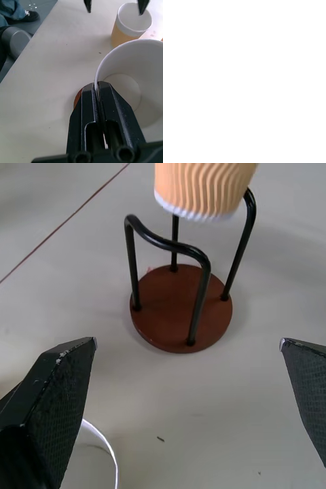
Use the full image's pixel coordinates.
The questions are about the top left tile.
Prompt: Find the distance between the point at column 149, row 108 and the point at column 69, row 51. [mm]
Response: approximately 231 millimeters

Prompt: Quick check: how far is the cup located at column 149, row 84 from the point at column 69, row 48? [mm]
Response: approximately 226 millimeters

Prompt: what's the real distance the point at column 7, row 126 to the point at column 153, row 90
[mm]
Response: approximately 243 millimeters

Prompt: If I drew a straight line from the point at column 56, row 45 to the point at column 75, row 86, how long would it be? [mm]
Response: approximately 109 millimeters

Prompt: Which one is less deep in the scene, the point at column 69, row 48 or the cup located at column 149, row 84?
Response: the cup located at column 149, row 84

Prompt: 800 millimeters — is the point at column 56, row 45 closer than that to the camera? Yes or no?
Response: yes

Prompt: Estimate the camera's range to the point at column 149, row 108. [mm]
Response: approximately 134 millimeters

